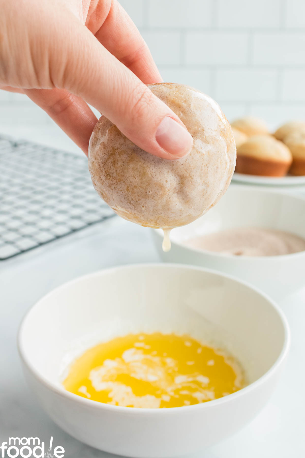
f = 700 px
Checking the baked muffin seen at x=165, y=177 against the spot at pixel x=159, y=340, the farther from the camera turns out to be the spot at pixel x=159, y=340.
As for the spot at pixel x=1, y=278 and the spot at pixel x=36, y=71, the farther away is the spot at pixel x=1, y=278.
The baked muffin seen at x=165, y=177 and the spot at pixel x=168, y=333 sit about 5.4 inches from each other.
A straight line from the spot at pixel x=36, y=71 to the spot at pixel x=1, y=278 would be 7.9 inches long.
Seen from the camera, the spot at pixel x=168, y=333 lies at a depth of 16.7 inches.
